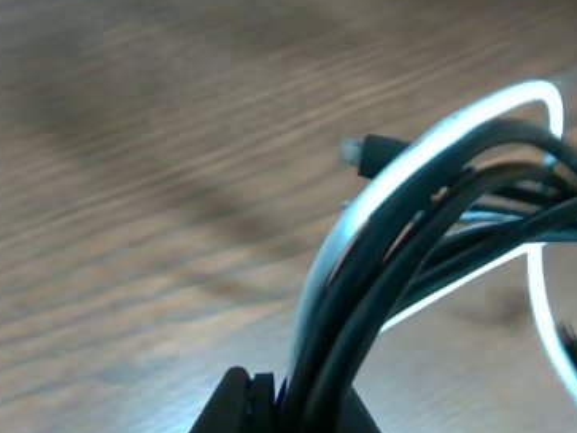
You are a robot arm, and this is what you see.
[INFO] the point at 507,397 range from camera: 29.7 centimeters.
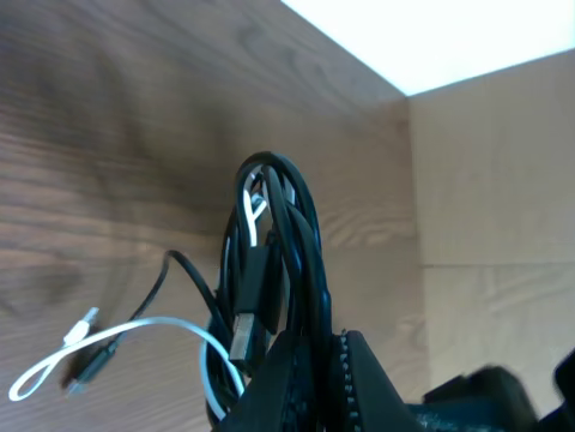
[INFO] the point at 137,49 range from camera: 36.9 centimeters.
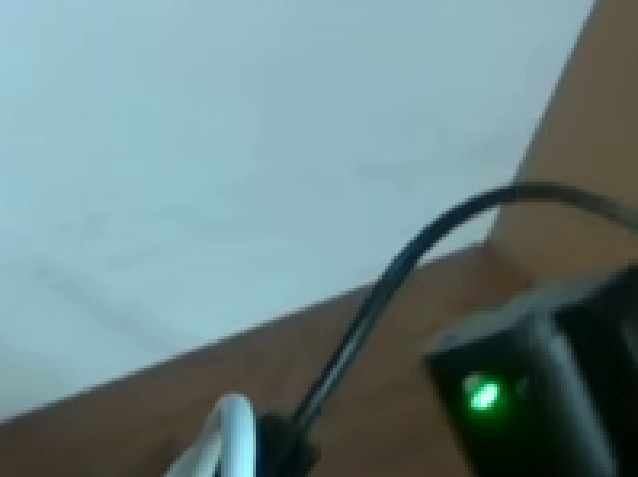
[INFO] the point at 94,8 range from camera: 53.8 centimeters.
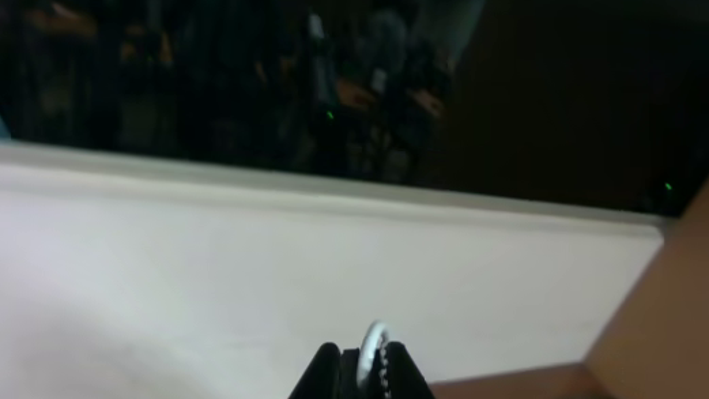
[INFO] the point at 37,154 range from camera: 42.8 centimeters.
